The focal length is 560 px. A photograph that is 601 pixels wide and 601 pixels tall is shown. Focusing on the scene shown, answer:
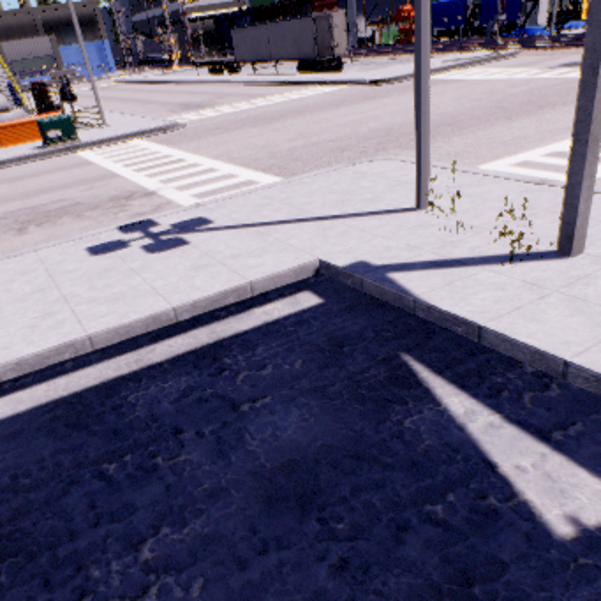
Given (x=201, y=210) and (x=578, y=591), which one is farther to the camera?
(x=201, y=210)

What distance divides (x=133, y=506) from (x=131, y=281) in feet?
15.8

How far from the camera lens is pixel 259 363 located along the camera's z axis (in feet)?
25.1

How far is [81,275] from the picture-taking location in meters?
10.1

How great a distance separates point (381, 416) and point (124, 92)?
2335 inches

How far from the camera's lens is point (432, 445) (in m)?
5.92

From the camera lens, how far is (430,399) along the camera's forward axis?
6.63 metres

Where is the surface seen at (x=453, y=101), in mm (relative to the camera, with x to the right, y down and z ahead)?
(6105, -7660, 24647)

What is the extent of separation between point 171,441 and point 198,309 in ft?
8.57

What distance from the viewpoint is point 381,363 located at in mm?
7387

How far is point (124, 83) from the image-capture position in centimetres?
7423

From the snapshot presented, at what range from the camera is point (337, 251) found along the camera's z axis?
9542 mm

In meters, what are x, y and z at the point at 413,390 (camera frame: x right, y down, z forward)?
(1.37, 1.13, 6.81)

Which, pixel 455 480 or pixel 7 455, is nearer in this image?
pixel 455 480

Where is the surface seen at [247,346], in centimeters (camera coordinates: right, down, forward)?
(-77, 70, 808)

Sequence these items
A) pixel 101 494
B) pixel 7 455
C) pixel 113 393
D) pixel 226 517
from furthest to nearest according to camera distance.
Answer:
pixel 113 393 → pixel 7 455 → pixel 101 494 → pixel 226 517

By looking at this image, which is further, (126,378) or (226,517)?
(126,378)

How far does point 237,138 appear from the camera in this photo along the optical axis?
2357cm

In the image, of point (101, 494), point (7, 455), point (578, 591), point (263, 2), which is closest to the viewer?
point (578, 591)

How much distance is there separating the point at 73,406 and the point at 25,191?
14.6 m

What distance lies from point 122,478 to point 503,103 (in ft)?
69.4

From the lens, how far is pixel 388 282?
317 inches

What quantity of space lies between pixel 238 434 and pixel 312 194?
7753mm
